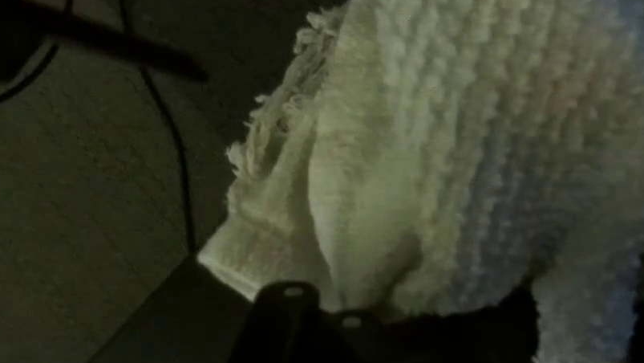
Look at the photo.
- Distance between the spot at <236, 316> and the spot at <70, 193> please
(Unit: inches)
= 42.7
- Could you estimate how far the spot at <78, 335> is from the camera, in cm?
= 119.5
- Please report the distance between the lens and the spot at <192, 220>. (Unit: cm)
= 108.8
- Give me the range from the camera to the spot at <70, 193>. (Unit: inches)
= 46.7
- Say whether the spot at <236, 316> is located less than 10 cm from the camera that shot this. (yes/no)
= no
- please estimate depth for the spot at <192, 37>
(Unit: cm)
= 106.7
